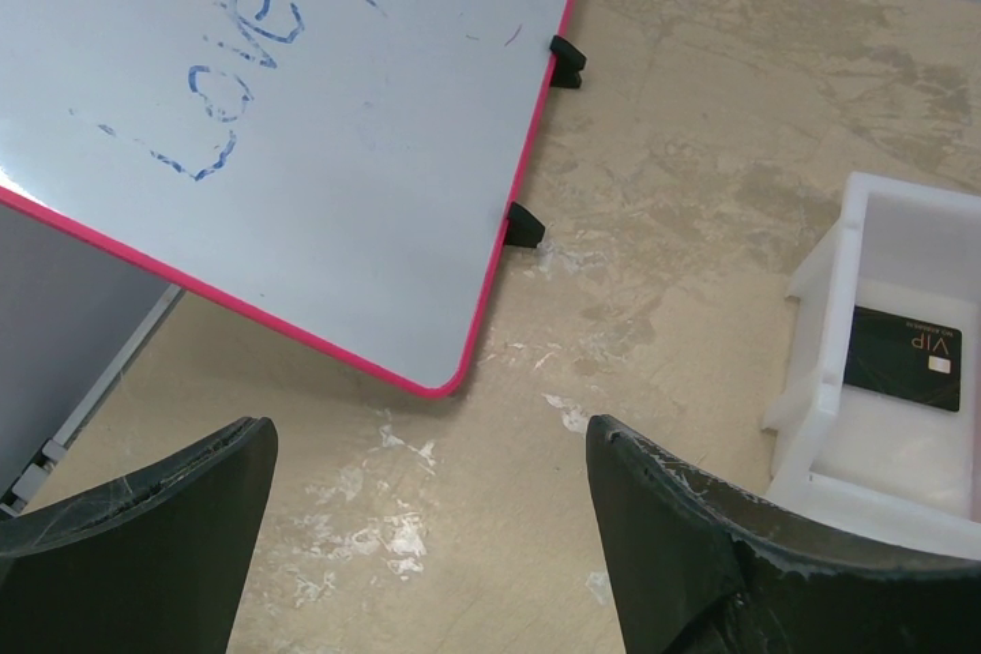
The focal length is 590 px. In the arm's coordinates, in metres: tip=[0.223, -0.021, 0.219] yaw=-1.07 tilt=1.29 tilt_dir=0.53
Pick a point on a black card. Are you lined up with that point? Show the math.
Black card: at (905, 353)
Going straight down, the gripper lands at: (478, 535)
Error right in the image ≈ 0.255 m
Error up in the image ≈ 0.097 m
Image right, in the arm's axes = (cos(yaw), sin(yaw)) = (cos(-1.07), sin(-1.07)) = (0.480, -0.877)
Image up, in the arm's axes = (-sin(yaw), cos(yaw)) = (0.877, 0.480)
Move = error right * image right + error up * image up = 0.255 * (0.480, -0.877) + 0.097 * (0.877, 0.480) = (0.207, -0.177) m
Target = tip + move = (0.223, -0.021) + (0.207, -0.177) = (0.430, -0.198) m
Length of the move = sqrt(0.207^2 + (-0.177)^2) = 0.272 m
Lined up (within 0.02 m)? 0.272 >= 0.02, so no
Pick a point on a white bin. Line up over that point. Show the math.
White bin: at (901, 470)
Going straight down, the gripper lands at: (478, 535)
Error right in the image ≈ 0.235 m
Error up in the image ≈ 0.030 m
Image right, in the arm's axes = (cos(yaw), sin(yaw)) = (cos(-1.07), sin(-1.07)) = (0.480, -0.877)
Image up, in the arm's axes = (-sin(yaw), cos(yaw)) = (0.877, 0.480)
Move = error right * image right + error up * image up = 0.235 * (0.480, -0.877) + 0.030 * (0.877, 0.480) = (0.139, -0.192) m
Target = tip + move = (0.223, -0.021) + (0.139, -0.192) = (0.362, -0.213) m
Length of the move = sqrt(0.139^2 + (-0.192)^2) = 0.237 m
Already lined up (within 0.02 m)? 0.237 >= 0.02, so no
